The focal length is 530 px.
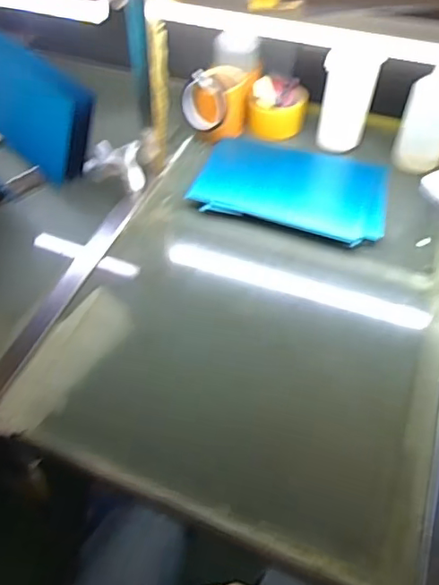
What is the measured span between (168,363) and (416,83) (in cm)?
55.3

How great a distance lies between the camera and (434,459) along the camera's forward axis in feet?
1.95

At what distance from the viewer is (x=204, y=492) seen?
1.898ft

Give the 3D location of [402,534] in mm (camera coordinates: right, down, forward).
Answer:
(176, 234, 551)

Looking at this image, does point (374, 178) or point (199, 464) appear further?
point (374, 178)

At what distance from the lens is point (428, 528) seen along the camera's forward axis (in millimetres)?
552

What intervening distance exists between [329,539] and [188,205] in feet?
1.61

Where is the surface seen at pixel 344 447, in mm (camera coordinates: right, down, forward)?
(135, 169, 611)

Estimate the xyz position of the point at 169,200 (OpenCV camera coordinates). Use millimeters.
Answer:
(-78, -144, 819)

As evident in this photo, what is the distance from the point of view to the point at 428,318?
2.353 ft

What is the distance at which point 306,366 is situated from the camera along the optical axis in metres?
0.67

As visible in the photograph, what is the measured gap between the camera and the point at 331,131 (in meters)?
0.90

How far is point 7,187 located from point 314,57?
53.2 centimetres

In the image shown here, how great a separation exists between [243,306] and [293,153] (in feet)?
1.17

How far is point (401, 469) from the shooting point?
1.941 feet

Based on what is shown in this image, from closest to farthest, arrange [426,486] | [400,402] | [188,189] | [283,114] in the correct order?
[426,486] → [400,402] → [188,189] → [283,114]

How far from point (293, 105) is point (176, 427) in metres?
0.60

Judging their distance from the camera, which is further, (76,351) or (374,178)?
(374,178)

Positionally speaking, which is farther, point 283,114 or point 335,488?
point 283,114

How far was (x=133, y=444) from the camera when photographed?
1.990ft

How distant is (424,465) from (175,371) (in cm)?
28.9

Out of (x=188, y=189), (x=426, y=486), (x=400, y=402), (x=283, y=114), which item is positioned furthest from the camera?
(x=283, y=114)

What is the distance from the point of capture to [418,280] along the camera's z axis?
76.0cm
